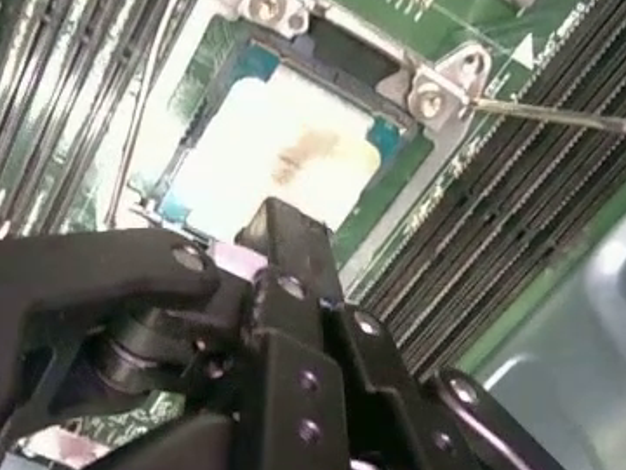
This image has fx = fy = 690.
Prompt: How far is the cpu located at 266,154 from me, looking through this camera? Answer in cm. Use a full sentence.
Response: Looking through the camera, the cpu located at 266,154 is about 17.8 cm away.

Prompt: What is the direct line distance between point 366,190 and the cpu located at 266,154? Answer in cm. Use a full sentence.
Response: As the crow flies, point 366,190 to the cpu located at 266,154 is 3.0 cm.

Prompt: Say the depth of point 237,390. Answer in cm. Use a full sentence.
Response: The distance between the camera and point 237,390 comes out to 9.3 cm.

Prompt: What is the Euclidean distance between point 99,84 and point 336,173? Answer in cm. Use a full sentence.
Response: In the real scene, point 99,84 and point 336,173 are separated by 6.5 cm, point to point.

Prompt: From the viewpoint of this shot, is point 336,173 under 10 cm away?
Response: no

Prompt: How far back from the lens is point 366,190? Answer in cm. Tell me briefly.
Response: The depth of point 366,190 is 18.9 cm.

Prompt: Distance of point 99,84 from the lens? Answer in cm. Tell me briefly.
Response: Point 99,84 has a depth from the camera of 17.3 cm.

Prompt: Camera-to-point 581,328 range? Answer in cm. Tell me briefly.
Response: The camera sees point 581,328 at a depth of 19.8 cm.

